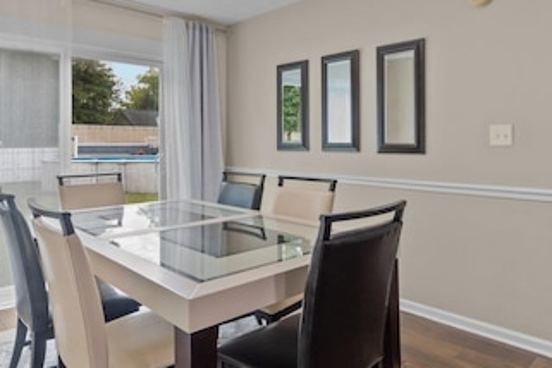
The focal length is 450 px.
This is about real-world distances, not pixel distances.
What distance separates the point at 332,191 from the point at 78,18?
2.63 m

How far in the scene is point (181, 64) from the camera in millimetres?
4155

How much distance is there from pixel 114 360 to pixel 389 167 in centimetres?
227

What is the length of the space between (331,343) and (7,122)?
9.60ft

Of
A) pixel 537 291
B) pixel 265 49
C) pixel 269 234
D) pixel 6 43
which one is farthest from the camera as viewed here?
pixel 265 49

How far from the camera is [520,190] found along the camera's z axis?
2.57 metres

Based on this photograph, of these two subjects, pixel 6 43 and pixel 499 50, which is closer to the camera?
pixel 499 50

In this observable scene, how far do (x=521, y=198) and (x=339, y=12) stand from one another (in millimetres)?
1962

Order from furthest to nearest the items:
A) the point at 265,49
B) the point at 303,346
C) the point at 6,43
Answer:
1. the point at 265,49
2. the point at 6,43
3. the point at 303,346

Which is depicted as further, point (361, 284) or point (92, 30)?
point (92, 30)

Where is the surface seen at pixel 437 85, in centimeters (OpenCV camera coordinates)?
(109, -67, 290)

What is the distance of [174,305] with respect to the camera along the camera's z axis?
56.6 inches

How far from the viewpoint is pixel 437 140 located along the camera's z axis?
2.94 meters

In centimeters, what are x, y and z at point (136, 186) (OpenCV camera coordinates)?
(-129, 0, 423)

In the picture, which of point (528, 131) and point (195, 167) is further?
point (195, 167)

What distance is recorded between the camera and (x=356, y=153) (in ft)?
11.4

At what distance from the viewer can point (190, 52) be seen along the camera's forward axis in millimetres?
4222

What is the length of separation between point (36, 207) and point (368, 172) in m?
2.37

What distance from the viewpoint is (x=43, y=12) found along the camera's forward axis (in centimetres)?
335

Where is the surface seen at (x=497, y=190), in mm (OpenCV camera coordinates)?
(1342, 27, 2661)

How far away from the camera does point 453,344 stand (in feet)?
8.88

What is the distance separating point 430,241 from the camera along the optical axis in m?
3.03

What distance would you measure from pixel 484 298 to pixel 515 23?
1671 millimetres
